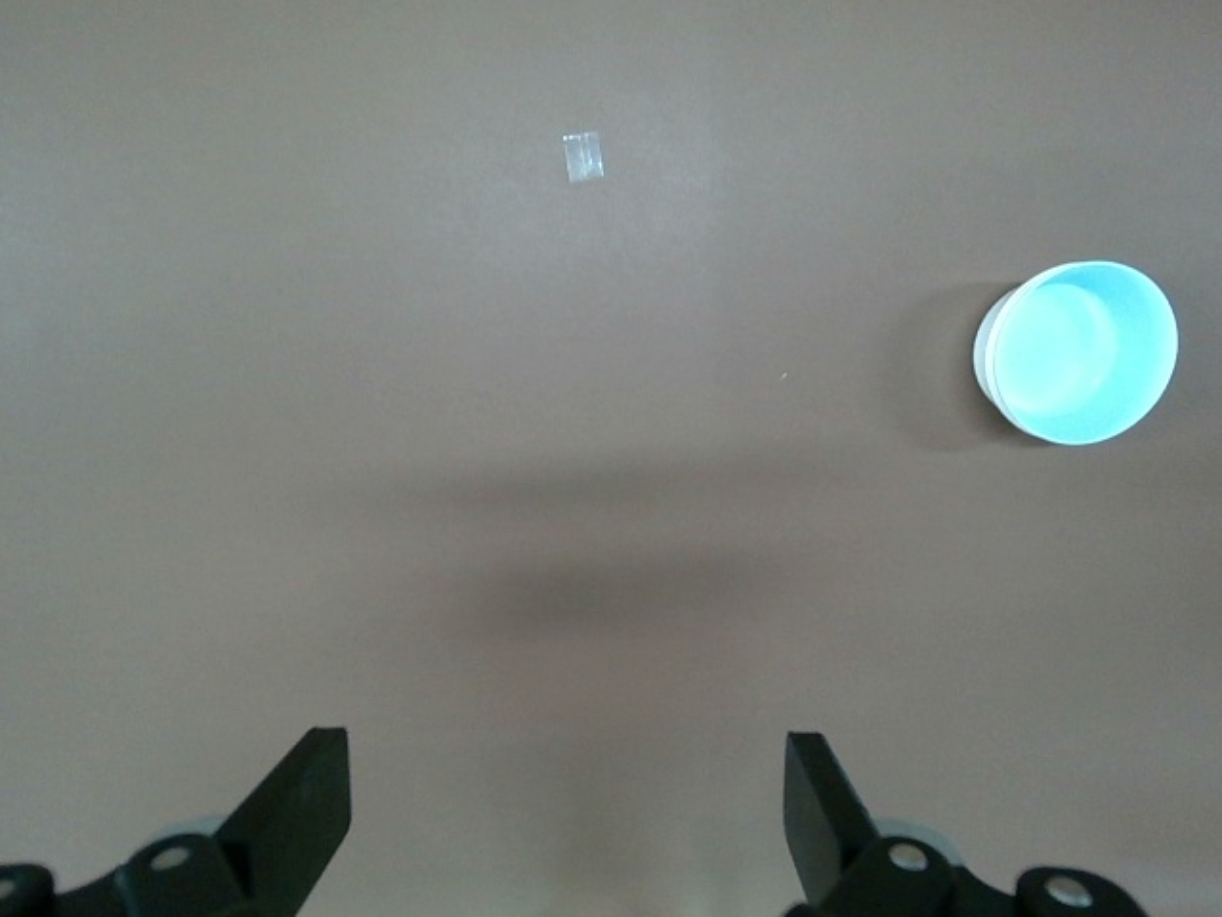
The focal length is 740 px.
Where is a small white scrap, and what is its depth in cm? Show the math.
Position in the image: (583, 153)
Edge pixels: (580, 134), (587, 179)
Size in the image = √((587 - 580)² + (179 - 134)²) = 46 px
Actual size ≈ 3.0 cm
Distance = focal length × actual size / size in the image = 740 × 3.0 / 46 = 48.3 cm
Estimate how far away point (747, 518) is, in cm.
56.6
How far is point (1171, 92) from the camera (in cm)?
49.9
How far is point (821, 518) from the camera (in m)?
0.566
